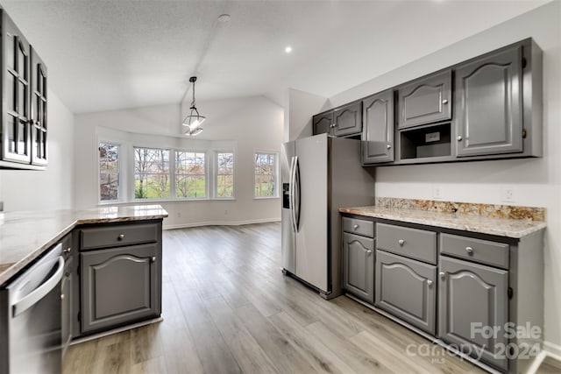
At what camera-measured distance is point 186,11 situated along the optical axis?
228cm

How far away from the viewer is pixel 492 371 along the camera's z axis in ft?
5.15

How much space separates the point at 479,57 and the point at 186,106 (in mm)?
5544

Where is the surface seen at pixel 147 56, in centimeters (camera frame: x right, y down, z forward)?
(-160, -157, 296)

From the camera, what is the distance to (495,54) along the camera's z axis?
180 centimetres

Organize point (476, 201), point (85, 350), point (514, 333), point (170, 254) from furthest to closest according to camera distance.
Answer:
point (170, 254) → point (476, 201) → point (85, 350) → point (514, 333)

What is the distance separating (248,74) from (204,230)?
371cm

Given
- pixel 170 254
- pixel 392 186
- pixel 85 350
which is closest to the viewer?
pixel 85 350

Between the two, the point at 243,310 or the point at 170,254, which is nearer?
the point at 243,310

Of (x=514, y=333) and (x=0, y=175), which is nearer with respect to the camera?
(x=514, y=333)

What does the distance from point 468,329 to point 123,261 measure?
256 cm

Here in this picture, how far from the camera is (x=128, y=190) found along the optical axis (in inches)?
225

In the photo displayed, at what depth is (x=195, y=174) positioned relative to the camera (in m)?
6.66

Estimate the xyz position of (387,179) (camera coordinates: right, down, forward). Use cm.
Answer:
(127, -9, 293)

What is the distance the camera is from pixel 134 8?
2.06 m

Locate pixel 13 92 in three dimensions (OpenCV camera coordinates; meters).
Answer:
(-1.55, -0.55, 1.43)

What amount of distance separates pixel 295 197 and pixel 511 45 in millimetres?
2184

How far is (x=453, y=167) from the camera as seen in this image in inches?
91.9

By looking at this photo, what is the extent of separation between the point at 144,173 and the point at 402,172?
5.73 meters

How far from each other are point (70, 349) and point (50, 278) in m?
1.07

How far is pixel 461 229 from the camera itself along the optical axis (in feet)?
5.49

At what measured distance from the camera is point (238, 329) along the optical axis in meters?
2.06

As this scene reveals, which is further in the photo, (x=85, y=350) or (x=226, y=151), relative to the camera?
(x=226, y=151)
